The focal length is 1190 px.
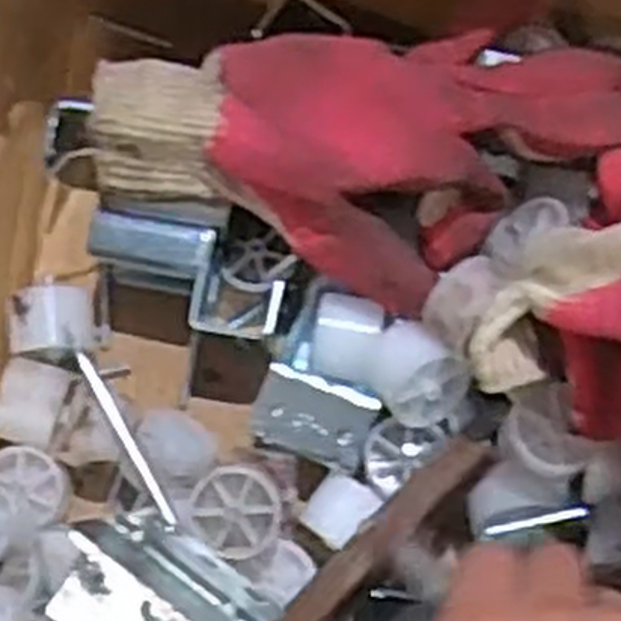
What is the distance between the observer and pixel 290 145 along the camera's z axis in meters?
0.445

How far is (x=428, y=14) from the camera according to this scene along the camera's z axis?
1.641 feet

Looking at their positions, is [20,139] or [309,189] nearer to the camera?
[309,189]

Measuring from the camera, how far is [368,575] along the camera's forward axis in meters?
0.424

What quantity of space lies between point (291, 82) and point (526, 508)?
187 mm

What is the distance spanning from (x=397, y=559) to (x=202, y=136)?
17.3 centimetres

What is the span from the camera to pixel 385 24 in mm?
507

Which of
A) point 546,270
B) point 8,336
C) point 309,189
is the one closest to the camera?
point 546,270

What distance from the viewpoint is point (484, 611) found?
34.6 centimetres

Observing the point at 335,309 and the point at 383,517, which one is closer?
the point at 383,517

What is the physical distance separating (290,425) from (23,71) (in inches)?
7.35

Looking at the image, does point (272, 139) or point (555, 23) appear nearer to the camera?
point (272, 139)

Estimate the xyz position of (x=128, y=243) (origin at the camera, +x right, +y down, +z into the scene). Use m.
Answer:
(-0.072, -0.027, 0.475)

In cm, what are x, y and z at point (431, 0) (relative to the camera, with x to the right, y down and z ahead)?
(5.0, -12.7, 49.6)

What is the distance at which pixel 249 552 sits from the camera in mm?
442

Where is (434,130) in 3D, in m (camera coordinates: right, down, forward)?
(0.045, -0.065, 0.439)

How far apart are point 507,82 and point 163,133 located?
0.133m

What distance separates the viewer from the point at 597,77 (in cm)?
46.4

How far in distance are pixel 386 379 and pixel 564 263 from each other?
10.1 cm

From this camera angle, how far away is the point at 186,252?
475 millimetres

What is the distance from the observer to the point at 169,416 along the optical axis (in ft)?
1.568

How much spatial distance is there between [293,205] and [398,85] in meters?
0.059

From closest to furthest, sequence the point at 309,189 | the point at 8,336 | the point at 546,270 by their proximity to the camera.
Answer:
the point at 546,270 → the point at 309,189 → the point at 8,336
